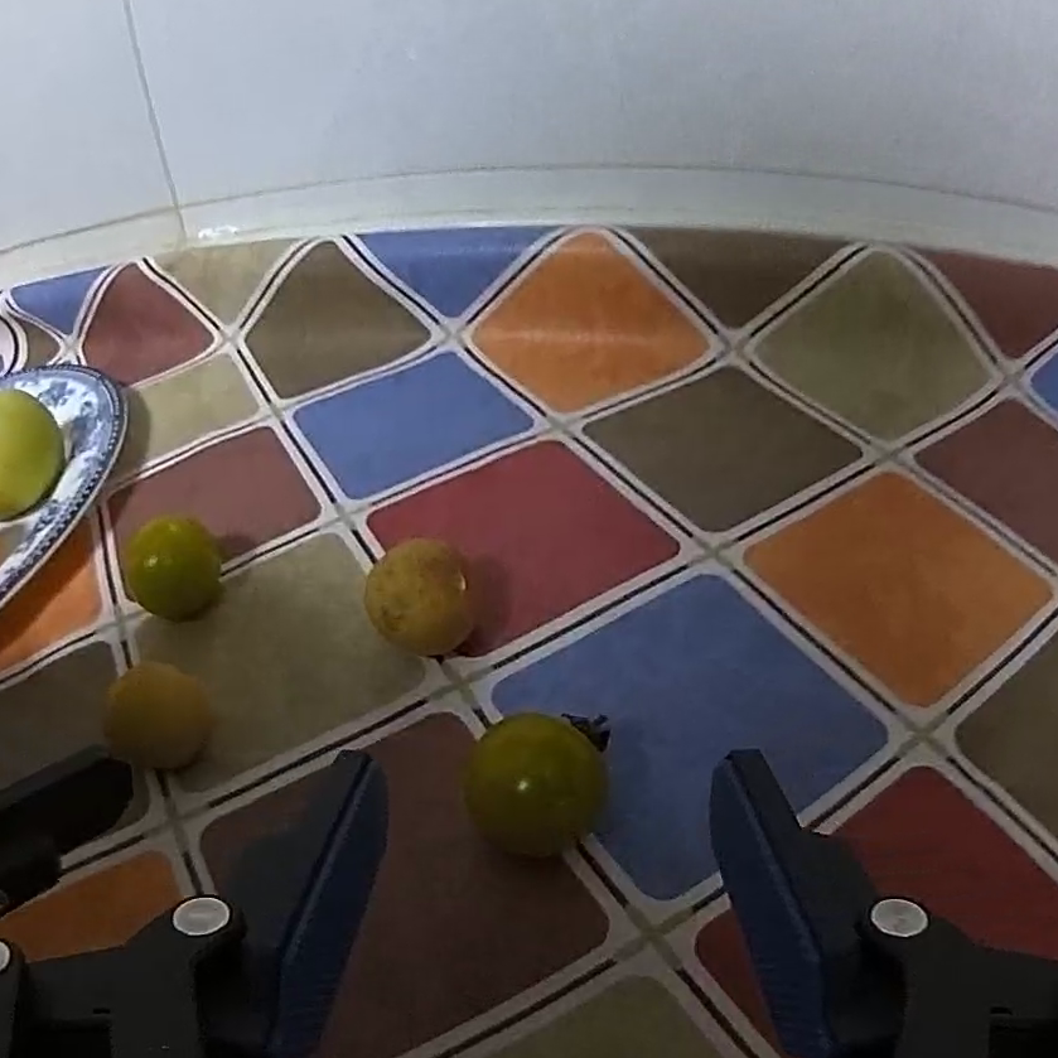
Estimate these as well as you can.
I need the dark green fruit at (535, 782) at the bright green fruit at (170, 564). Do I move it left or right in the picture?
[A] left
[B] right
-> [A]
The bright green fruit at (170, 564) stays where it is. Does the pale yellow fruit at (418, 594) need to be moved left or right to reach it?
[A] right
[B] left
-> [B]
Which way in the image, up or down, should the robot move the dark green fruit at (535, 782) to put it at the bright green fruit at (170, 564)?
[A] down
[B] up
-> [B]
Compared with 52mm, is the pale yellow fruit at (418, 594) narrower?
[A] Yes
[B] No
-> [A]
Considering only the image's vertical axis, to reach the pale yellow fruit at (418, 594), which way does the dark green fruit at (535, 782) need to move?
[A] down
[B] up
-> [B]
